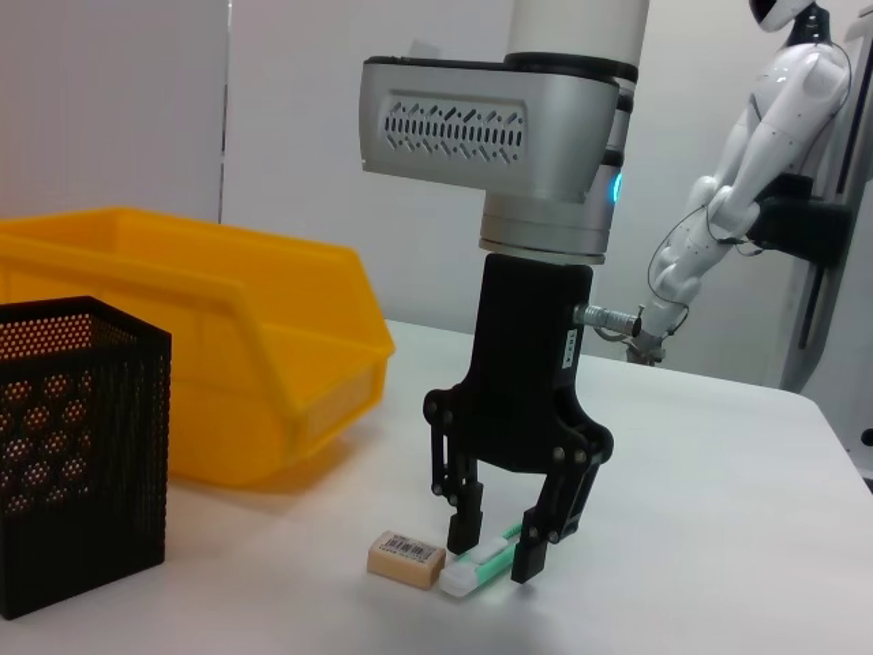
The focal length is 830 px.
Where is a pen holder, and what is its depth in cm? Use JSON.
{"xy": [75, 457], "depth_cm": 33.3}
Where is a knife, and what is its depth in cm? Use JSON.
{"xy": [480, 565], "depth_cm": 38.7}
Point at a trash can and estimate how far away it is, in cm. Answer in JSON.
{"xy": [206, 343], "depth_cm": 42.7}
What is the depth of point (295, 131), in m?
0.83
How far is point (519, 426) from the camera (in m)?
0.34
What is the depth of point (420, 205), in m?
0.83
